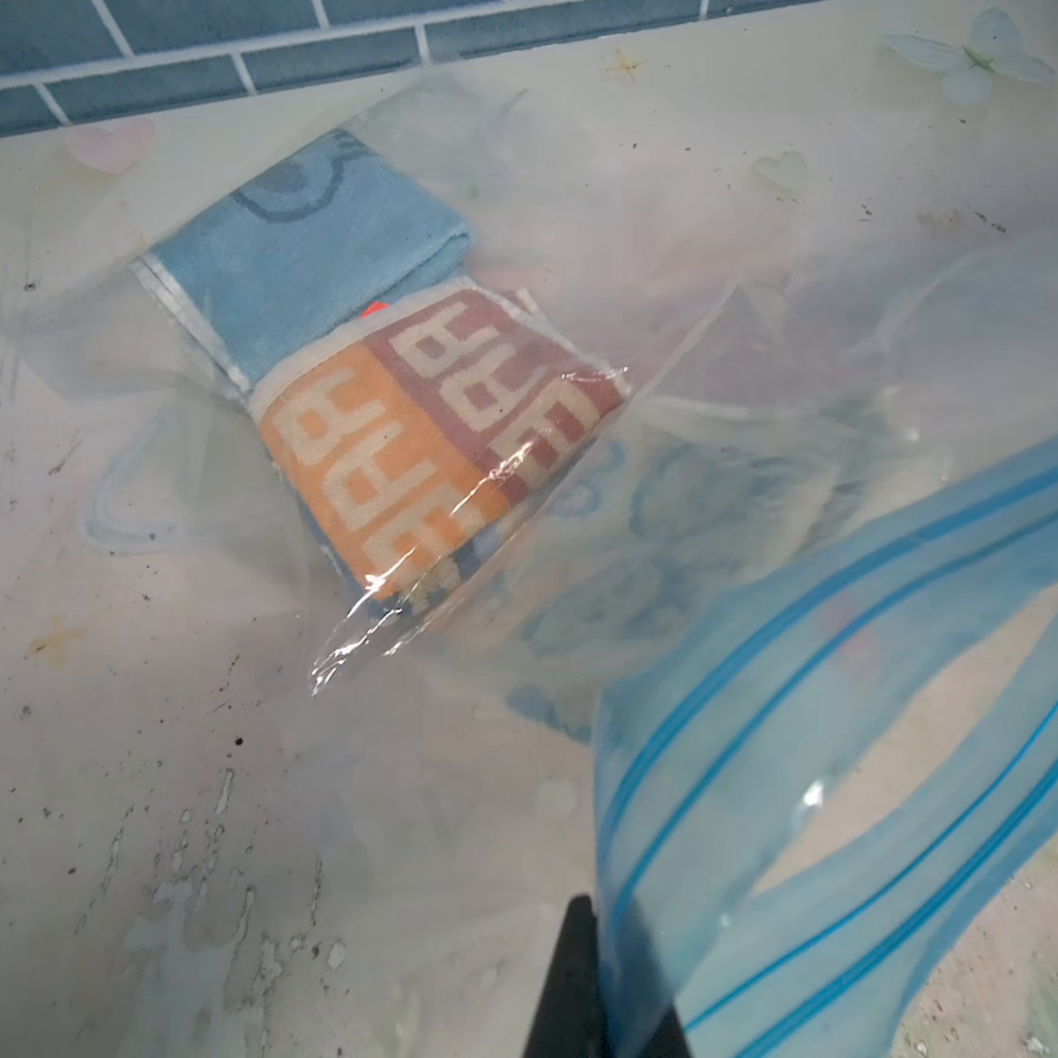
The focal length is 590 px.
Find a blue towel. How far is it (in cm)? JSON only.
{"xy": [331, 236], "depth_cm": 31.2}
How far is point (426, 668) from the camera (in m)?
0.256
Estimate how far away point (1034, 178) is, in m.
0.378
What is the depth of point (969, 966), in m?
0.226
